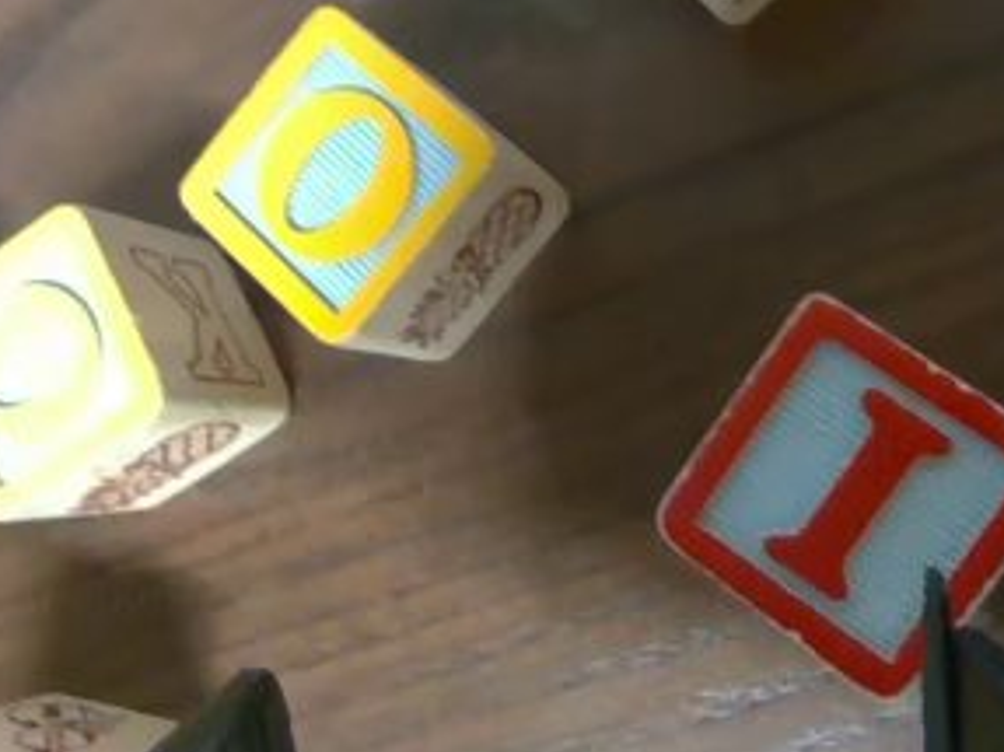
If this shot were displayed mirrored, like a selfie preview, is the red-edged block @ (865,473) on the left or right of the yellow-edged block @ (362,190)?
[A] left
[B] right
-> [A] left
A list of the two items meant to run from right to left was accidentally written left to right. Which item heads that mistaken list, the red-edged block @ (865,473) or the yellow-edged block @ (362,190)?
[A] the yellow-edged block
[B] the red-edged block
-> [A] the yellow-edged block
Suppose you tipped the photo onto its side so its top edge faced right. Which of the red-edged block @ (865,473) or the yellow-edged block @ (362,190) would sit nearer the left edge?
[A] the yellow-edged block
[B] the red-edged block
-> [B] the red-edged block
If you crop this photo a little at a time from the bottom edge, which of the yellow-edged block @ (362,190) or the red-edged block @ (865,473) gets cut off first?
[A] the red-edged block
[B] the yellow-edged block
-> [A] the red-edged block
